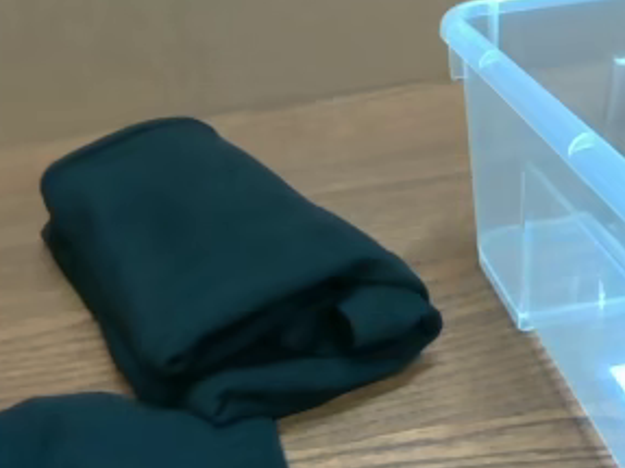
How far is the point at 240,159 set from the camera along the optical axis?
16.22 inches

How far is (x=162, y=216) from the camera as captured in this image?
357 mm

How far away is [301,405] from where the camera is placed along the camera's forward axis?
11.99 inches

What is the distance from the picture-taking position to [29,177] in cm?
54.1

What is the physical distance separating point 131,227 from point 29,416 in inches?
4.33

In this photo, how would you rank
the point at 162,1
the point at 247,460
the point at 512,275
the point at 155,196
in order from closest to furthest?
the point at 247,460 < the point at 512,275 < the point at 155,196 < the point at 162,1

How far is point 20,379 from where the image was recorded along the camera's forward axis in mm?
350

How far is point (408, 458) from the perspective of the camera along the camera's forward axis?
0.291 m

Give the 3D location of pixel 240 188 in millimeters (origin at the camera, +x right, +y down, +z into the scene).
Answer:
(-38, -24, 372)

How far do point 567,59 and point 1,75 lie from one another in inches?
17.28

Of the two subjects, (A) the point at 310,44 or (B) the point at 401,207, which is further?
(A) the point at 310,44

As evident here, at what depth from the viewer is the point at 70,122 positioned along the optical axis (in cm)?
59.6

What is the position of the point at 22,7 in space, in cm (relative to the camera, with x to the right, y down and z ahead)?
(-22.8, -17.8, 54.1)

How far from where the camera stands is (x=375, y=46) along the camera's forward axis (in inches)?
23.59

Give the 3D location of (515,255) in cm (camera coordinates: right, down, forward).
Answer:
(9.4, 1.0, 33.3)

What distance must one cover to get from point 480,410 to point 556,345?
43 millimetres

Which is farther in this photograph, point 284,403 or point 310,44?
point 310,44

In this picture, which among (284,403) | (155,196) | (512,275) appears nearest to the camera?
(284,403)

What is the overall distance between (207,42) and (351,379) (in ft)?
1.185

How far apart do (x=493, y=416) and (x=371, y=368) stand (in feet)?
0.180

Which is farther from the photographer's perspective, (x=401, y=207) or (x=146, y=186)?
(x=401, y=207)

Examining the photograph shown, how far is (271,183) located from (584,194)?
0.594 ft

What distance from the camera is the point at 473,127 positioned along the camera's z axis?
34.0cm
